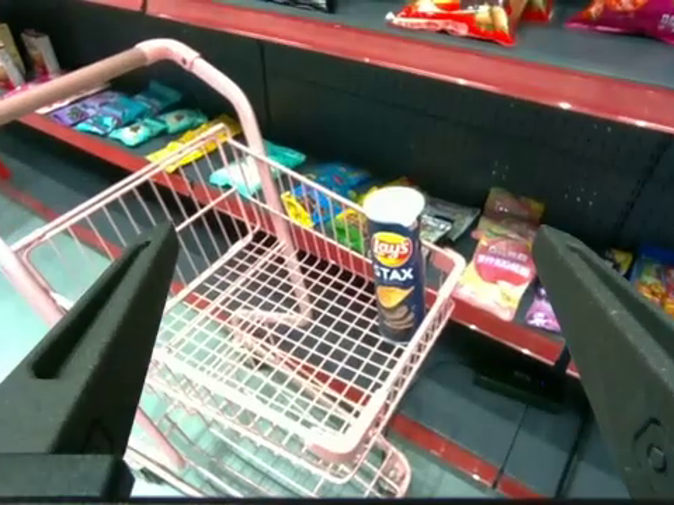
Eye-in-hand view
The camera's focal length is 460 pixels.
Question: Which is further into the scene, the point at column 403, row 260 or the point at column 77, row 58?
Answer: the point at column 77, row 58

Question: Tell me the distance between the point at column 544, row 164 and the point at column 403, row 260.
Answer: 51.8 cm

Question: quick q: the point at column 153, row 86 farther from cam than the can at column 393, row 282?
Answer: yes

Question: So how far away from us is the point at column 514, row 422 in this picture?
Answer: 104.9 cm

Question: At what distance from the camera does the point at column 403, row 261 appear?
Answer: 53.1 cm

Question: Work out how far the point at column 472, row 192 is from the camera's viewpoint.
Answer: 100.9 cm

